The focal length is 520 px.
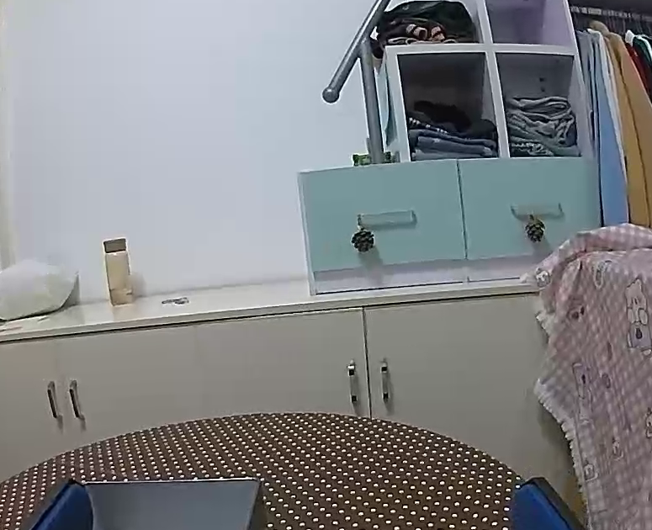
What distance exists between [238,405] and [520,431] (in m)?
0.662

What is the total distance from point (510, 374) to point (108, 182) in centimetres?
131.6

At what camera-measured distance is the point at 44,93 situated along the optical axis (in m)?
1.566

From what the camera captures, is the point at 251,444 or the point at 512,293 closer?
the point at 251,444

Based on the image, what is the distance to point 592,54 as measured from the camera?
3.691 feet

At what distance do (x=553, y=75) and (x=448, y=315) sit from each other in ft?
2.454

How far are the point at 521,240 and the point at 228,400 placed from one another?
778mm

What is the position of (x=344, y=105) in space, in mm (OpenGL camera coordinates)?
(58, 484, -1527)

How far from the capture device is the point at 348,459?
493 millimetres

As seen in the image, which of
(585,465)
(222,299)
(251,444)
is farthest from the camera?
(222,299)

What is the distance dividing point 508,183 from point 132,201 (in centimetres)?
111.6

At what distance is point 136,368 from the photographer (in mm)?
1138

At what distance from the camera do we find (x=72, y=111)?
5.137ft

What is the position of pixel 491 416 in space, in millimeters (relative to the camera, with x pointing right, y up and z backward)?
(384, -338, -1117)

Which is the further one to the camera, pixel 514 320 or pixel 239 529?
pixel 514 320

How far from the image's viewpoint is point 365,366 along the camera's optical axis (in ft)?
3.674

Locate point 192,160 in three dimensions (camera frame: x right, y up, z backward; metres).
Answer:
(-0.408, 0.331, -1.559)

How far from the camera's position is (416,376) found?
1116 mm

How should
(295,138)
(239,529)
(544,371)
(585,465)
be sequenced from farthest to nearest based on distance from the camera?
(295,138), (544,371), (585,465), (239,529)

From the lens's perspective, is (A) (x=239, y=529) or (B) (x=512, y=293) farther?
(B) (x=512, y=293)

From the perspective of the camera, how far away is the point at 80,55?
155.1 cm

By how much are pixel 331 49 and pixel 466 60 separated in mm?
467

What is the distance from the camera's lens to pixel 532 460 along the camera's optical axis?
1.121 m
